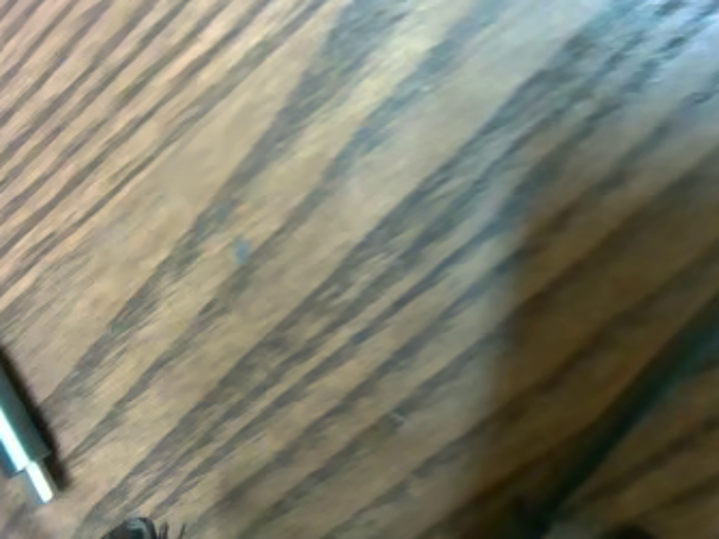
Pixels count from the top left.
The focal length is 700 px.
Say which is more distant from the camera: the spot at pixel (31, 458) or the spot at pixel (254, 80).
the spot at pixel (31, 458)
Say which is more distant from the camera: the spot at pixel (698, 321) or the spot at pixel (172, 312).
the spot at pixel (172, 312)
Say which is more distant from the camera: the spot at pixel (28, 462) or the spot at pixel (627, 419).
the spot at pixel (28, 462)
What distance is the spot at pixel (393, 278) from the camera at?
around 10.3 cm
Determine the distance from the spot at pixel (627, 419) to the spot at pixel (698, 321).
around 1.6 cm
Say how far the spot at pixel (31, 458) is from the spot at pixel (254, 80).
around 8.1 cm
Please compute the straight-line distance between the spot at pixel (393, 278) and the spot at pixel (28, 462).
around 8.0 cm
